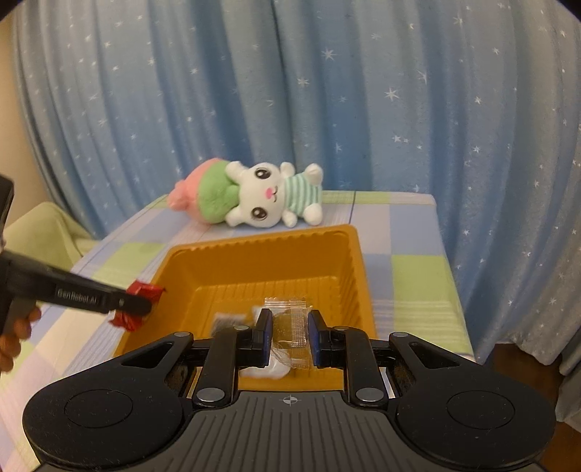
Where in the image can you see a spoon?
Not found
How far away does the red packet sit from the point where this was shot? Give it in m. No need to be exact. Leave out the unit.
0.23
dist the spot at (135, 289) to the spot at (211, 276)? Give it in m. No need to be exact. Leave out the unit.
0.16
